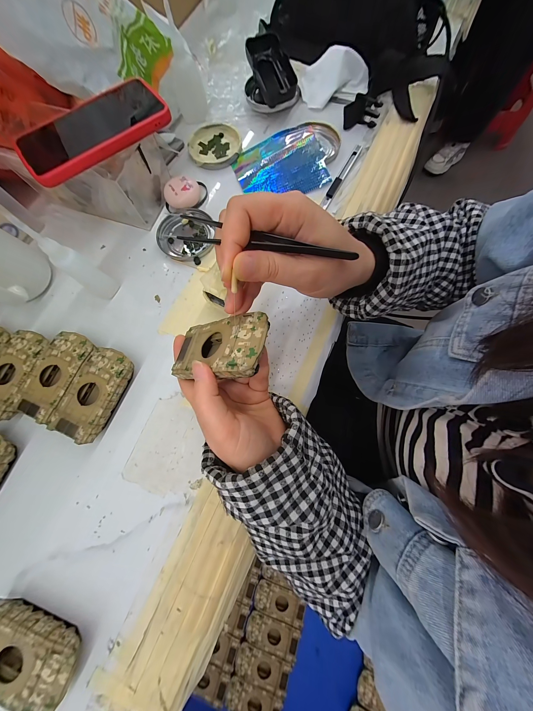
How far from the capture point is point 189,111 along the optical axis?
0.357 meters

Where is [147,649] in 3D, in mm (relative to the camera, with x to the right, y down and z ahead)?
(-107, 265, 202)

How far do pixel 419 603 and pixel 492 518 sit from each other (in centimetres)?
7.8

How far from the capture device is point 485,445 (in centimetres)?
16.5

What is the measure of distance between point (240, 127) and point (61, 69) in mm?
227

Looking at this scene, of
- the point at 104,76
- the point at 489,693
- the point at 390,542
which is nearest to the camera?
the point at 489,693

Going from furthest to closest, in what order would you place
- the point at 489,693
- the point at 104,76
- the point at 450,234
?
1. the point at 104,76
2. the point at 450,234
3. the point at 489,693

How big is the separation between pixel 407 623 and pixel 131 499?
0.852 ft

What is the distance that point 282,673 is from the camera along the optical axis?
0.403 meters

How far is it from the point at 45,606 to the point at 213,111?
666 millimetres

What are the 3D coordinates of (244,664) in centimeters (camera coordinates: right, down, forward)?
(-4.0, 56.1, 40.7)

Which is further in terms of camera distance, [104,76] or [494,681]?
[104,76]

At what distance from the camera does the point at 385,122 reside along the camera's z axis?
34.5 cm

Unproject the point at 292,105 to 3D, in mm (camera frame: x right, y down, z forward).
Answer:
(43, -421, 377)

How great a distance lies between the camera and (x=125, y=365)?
0.818ft

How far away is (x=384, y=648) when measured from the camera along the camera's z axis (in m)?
0.180

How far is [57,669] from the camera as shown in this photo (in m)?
0.187

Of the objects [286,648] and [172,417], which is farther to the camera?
[286,648]

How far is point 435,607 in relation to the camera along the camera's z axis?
0.143 meters

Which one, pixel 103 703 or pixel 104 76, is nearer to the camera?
pixel 103 703

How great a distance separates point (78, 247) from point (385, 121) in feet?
1.629

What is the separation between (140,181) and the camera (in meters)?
0.287

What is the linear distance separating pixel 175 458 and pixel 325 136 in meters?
0.496
